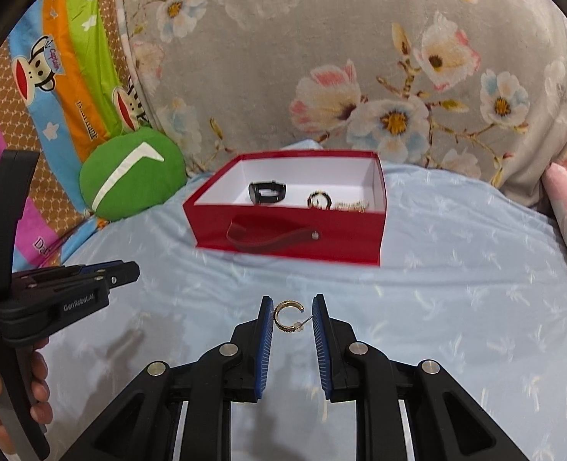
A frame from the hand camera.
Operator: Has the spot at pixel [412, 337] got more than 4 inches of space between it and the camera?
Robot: Yes.
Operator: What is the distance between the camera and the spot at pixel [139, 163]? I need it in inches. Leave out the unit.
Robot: 24.0
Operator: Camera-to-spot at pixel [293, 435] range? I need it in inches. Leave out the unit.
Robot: 6.1
